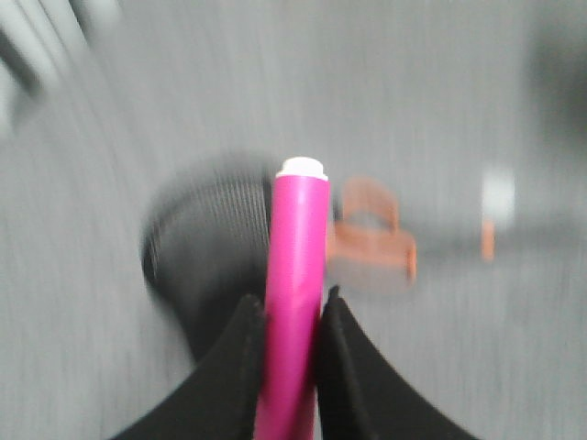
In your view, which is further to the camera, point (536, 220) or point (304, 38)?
point (304, 38)

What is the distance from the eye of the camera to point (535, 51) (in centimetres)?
50.3

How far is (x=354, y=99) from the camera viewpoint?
46.2 cm

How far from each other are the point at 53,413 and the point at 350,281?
20.1cm

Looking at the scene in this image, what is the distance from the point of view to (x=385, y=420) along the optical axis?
0.213 feet

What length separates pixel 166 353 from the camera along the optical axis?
0.963 feet

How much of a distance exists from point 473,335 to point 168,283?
0.194 m

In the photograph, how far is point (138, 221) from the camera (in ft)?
1.207

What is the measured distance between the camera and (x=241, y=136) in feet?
1.421

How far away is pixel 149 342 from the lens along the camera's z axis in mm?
299

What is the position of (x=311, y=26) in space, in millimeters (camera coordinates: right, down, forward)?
(21, -212, 548)

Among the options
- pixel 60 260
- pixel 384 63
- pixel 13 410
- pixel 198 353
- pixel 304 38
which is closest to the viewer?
pixel 198 353

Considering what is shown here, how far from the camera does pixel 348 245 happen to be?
34.1 cm

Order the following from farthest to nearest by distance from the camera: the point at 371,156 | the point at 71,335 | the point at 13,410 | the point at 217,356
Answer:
the point at 371,156, the point at 71,335, the point at 13,410, the point at 217,356

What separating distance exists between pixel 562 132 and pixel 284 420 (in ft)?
1.371

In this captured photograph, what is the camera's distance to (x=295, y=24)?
21.71 inches

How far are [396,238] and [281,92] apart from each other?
21.4cm

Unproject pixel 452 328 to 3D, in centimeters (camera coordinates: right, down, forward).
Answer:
(10.3, 8.2, 29.5)

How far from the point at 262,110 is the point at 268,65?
7.5 centimetres

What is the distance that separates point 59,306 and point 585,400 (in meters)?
0.341

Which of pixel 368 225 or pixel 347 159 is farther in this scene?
pixel 347 159

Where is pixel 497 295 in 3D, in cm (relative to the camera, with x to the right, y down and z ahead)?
(13.8, 6.4, 30.9)
